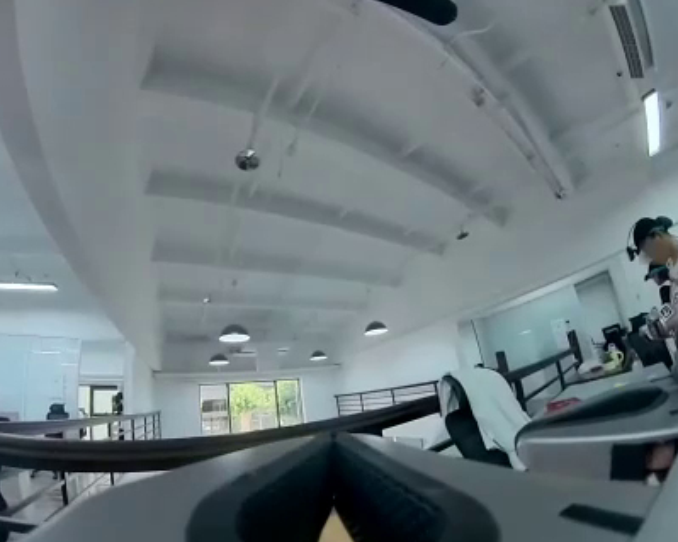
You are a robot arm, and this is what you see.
- nearer the camera, the white beamed ceiling at [293, 126] or the spot at [427, 143]: the white beamed ceiling at [293, 126]
- more distant: the spot at [354, 192] or the spot at [374, 330]: the spot at [374, 330]
- the spot at [444, 214] distance from viewpoint: 4.18m
- the spot at [485, 145] distance from lens: 2.80m
